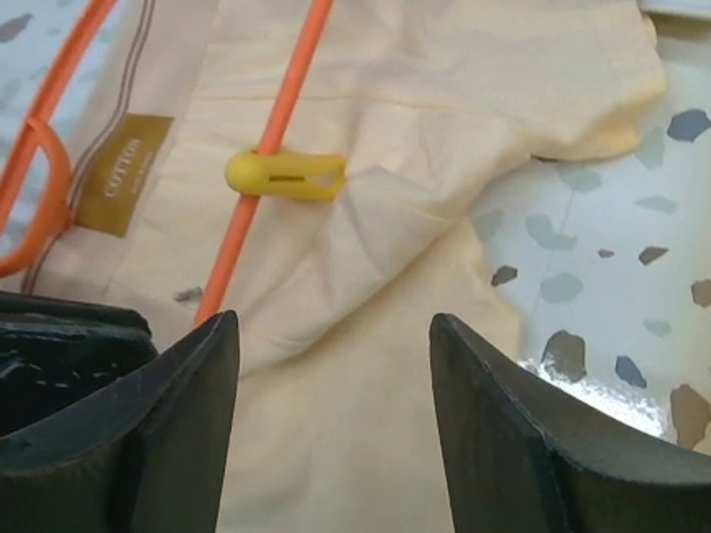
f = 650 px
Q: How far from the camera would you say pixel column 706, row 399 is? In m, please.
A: 0.205 meters
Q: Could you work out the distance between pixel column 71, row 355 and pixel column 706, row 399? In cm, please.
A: 19.1 centimeters
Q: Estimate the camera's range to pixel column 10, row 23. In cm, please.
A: 30.4 centimeters
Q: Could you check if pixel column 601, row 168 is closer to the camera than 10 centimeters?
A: no
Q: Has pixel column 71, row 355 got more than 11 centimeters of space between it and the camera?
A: yes
